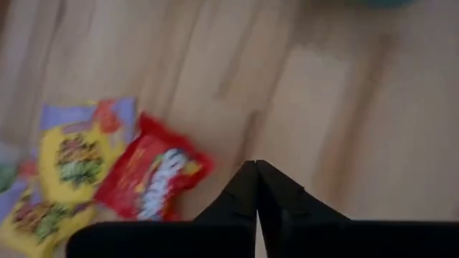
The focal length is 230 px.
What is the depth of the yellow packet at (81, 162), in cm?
17.2
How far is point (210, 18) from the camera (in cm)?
16.5
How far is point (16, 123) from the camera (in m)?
0.192
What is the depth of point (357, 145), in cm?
15.0
